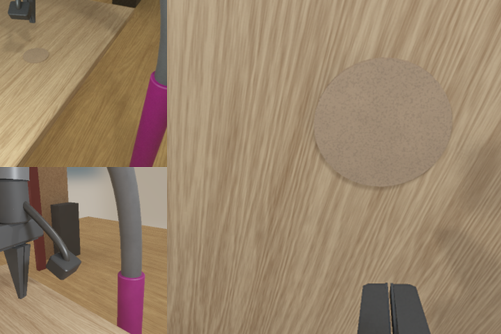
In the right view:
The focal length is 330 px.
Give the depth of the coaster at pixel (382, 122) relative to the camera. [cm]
That's 19.9 cm.
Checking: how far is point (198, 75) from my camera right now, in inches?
It's 7.8 in away.
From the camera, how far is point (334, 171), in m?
It's roughly 0.225 m from the lens.
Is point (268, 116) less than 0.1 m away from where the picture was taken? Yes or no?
no
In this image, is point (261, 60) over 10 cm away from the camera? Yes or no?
yes
